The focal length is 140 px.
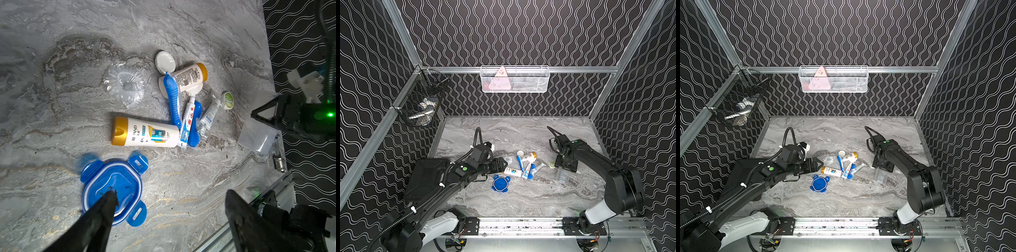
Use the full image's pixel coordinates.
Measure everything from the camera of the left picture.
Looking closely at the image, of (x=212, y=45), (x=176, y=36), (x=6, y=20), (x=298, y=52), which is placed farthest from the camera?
(x=298, y=52)

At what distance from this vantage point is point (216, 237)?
335 millimetres

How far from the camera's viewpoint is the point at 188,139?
0.308m

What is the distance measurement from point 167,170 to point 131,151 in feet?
0.269

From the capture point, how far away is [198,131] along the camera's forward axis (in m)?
0.318

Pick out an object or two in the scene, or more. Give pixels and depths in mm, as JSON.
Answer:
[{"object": "lid", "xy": [103, 174], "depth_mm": 214}, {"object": "toothbrush", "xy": [174, 98], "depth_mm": 262}, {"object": "bottle", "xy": [147, 131], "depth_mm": 238}]

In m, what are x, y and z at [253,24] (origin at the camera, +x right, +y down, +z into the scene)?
(0.327, -0.367, 0.517)

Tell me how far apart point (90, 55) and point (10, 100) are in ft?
0.366

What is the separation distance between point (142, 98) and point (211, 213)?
0.957ft

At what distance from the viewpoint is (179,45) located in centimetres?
31.6

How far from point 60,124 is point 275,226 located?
0.524 meters

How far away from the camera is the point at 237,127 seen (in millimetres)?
412

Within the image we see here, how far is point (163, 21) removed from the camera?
0.969ft

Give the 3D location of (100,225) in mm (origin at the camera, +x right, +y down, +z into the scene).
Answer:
(-34, 46, 74)

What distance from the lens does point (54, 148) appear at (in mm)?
190

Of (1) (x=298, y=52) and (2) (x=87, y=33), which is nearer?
(2) (x=87, y=33)

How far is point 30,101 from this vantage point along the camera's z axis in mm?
180

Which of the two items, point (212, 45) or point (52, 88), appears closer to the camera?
point (52, 88)
